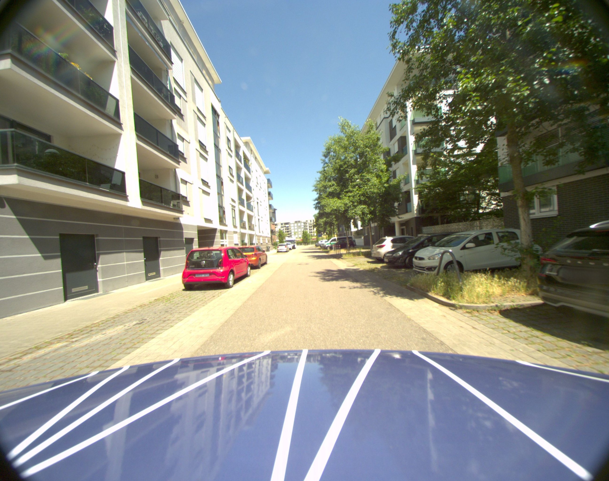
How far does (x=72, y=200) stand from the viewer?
6.61m

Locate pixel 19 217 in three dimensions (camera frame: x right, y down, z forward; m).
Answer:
(-7.54, -0.66, 5.63)

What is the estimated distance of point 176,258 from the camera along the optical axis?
40.4 ft

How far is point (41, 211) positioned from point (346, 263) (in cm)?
1420

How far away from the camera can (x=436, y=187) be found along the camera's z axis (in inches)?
678

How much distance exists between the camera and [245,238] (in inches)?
1102

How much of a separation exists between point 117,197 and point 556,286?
12.1 metres

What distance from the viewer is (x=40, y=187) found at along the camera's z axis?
566 cm

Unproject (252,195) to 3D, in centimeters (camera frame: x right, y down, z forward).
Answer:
(-798, -717, 3200)

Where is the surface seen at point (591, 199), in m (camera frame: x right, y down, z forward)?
(10.46, -1.59, 7.83)

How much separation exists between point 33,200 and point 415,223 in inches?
908

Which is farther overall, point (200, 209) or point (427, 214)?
point (427, 214)

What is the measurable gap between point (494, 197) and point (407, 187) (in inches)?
340

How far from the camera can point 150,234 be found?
407 inches

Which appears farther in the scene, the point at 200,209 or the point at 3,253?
the point at 200,209

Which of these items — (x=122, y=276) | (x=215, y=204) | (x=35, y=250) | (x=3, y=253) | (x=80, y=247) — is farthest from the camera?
(x=215, y=204)

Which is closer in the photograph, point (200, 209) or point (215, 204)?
point (200, 209)

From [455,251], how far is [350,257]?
10230 millimetres

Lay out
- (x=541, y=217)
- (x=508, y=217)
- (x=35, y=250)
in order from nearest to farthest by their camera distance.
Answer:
(x=35, y=250) → (x=541, y=217) → (x=508, y=217)

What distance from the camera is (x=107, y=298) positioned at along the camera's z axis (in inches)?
293

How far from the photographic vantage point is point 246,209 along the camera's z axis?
92.0ft

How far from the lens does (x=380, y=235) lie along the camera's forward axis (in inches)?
1194

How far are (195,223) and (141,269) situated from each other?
5.63 m
